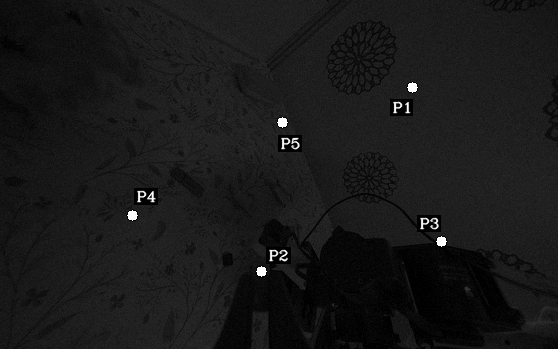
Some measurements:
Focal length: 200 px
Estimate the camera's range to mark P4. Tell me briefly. Its depth is about 23.1 cm.
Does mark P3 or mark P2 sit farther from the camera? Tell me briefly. I'd go with mark P3.
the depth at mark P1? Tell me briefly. 59.5 cm, roughly.
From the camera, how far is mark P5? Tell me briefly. Close to 66.8 cm.
